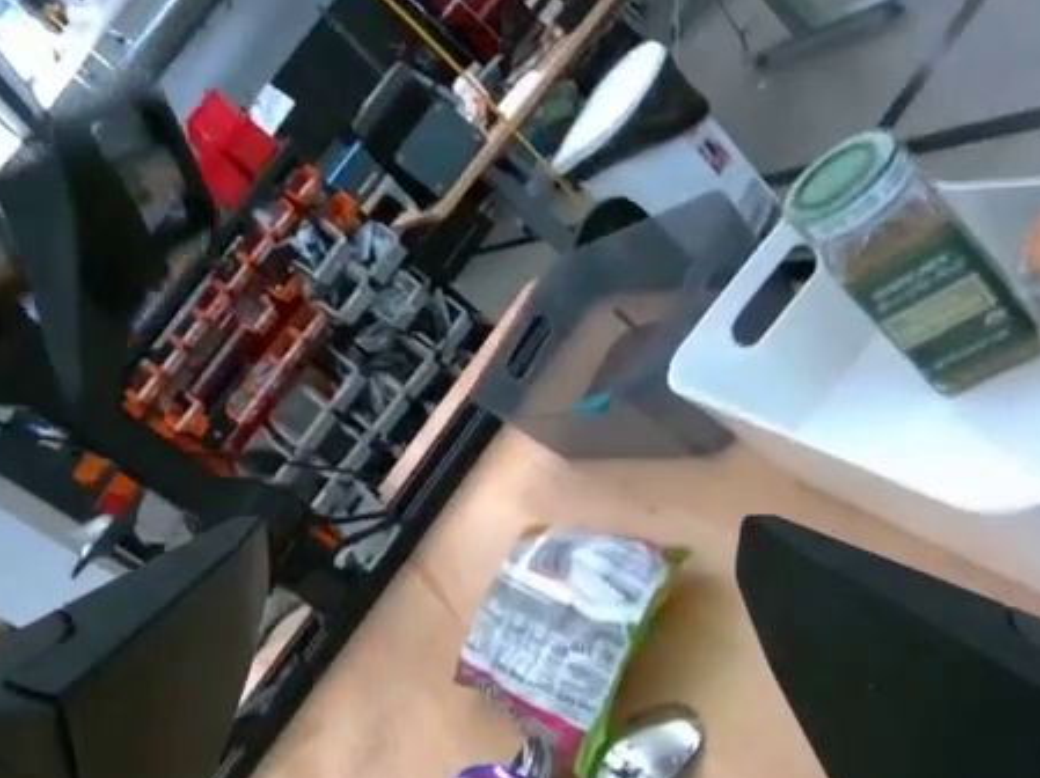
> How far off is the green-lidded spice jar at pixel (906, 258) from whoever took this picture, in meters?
Approx. 0.276 meters.
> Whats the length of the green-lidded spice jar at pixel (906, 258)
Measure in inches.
Approx. 4.4 inches.
